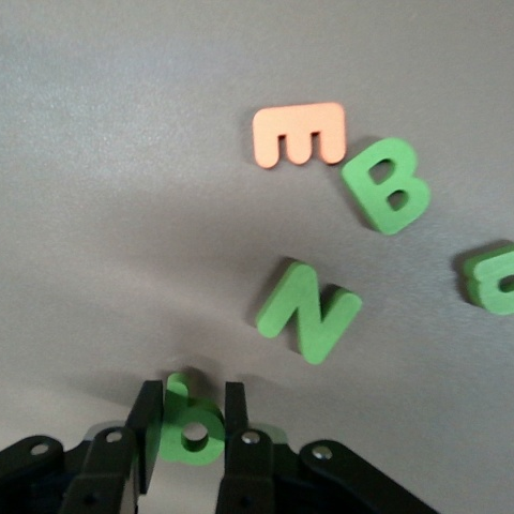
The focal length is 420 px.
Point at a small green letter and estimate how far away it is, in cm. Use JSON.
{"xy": [388, 218], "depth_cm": 15.0}
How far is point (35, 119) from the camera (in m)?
0.152
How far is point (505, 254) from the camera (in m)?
0.151
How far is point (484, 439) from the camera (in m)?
0.171
